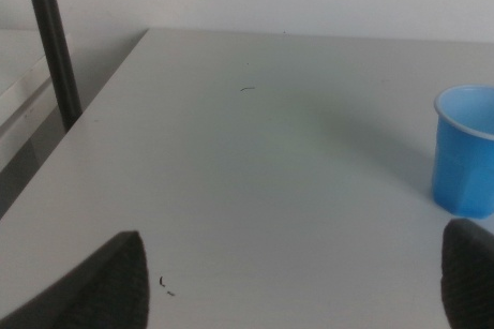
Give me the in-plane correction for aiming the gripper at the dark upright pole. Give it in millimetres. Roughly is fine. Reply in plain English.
You point straight at the dark upright pole after moving 201mm to the left and 4mm up.
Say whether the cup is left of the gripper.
nope
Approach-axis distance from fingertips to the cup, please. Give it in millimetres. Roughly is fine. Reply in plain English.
In the gripper's forward direction, the gap from the tips to the cup measures 189mm.
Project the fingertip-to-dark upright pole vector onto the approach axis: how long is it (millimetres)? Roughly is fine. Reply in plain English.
The fingertips would draw level with the dark upright pole after a forward move of 323mm.
